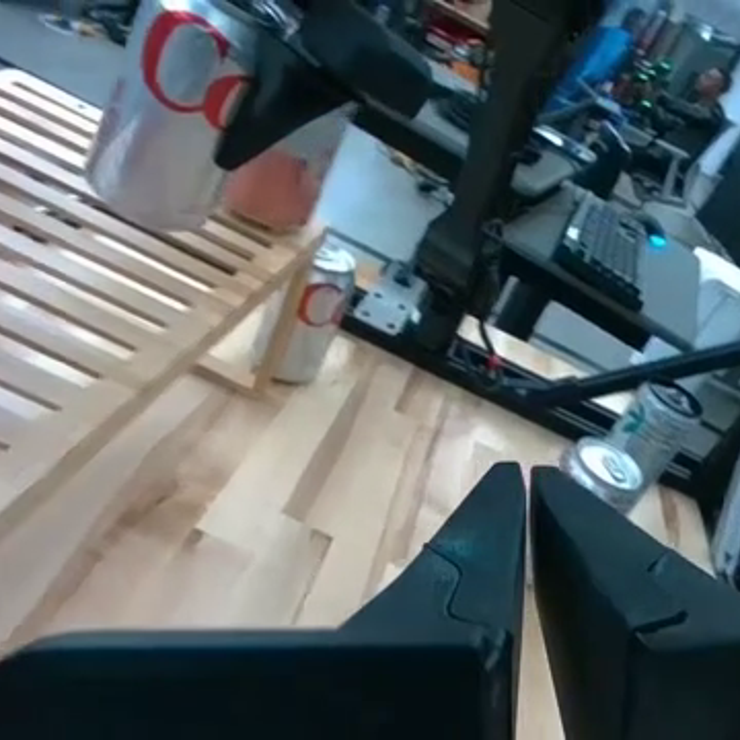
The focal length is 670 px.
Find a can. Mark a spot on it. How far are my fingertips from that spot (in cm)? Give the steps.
Where the fingertips would meet: at (528, 492), depth ~ 11.0 cm
Can: at (157, 177), depth ~ 32.4 cm
Forward = object depth - fingertip depth = 32.4 - 11.0 = 21.4 cm
Right of the fingertips ~ -16.1 cm
Down from the fingertips ~ -11.6 cm
Total distance = sqrt(forward**2 + right**2 + down**2) = sqrt(21.4**2 + (-16.1)**2 + (-11.6)**2) = 29.2 cm
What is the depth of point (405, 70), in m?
0.291
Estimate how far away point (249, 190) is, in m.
0.436
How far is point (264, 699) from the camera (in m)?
0.035
